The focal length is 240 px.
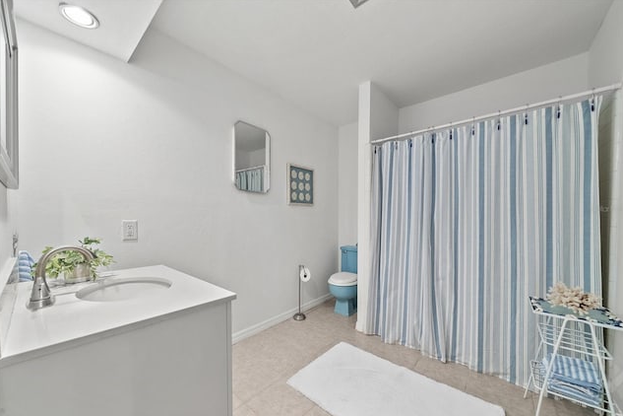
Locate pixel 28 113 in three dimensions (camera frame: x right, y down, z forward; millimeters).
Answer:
(-1415, -469, 1214)

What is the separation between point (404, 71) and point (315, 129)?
1171 millimetres

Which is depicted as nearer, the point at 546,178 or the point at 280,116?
the point at 546,178

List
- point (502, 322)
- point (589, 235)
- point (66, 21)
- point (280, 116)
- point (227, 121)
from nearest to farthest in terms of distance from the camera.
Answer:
1. point (66, 21)
2. point (589, 235)
3. point (502, 322)
4. point (227, 121)
5. point (280, 116)

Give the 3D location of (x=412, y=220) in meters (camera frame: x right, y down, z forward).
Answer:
(0.86, 0.10, 2.09)

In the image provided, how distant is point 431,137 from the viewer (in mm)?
2025

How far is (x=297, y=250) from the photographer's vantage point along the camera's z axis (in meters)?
2.76

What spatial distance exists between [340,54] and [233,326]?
7.91 feet

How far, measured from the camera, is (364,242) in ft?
7.83

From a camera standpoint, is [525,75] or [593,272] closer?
[593,272]

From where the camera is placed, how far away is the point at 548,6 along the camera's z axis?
1.48 m

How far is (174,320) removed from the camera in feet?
2.66

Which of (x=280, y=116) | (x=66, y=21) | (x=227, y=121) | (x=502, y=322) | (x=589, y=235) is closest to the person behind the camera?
(x=66, y=21)

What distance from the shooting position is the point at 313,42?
180 cm

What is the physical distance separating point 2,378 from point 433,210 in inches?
90.8

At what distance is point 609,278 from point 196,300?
7.17 ft

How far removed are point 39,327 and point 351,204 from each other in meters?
2.95

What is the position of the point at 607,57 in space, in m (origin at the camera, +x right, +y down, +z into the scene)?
(1.84, -0.93, 1.53)

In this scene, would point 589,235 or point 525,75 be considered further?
point 525,75

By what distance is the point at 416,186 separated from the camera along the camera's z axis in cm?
208

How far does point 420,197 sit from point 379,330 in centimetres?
126

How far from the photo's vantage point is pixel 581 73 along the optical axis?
193 cm

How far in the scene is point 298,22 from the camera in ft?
5.28
